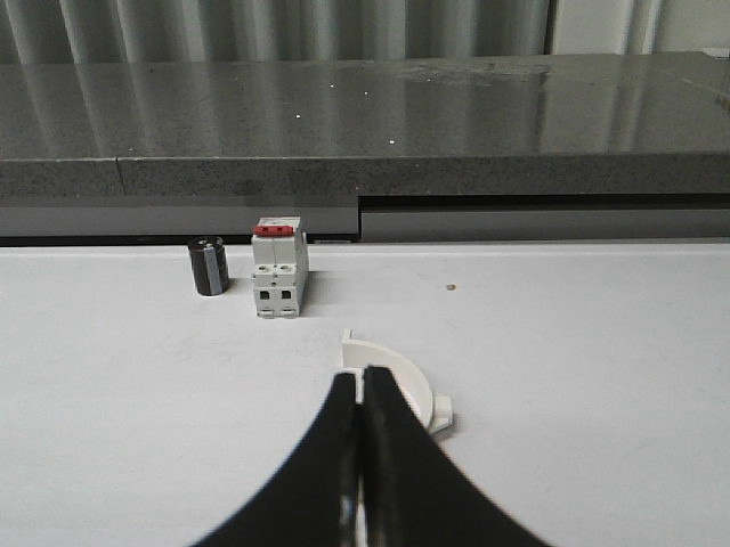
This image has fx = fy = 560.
Query: Which edge of the photo, left or right, is the black cylinder at pixel (x=209, y=264) farther from?
Result: right
Query: Pulling the black cylinder at pixel (x=209, y=264) to centre it in the picture: is the trailing edge its left or right side?
Result: left
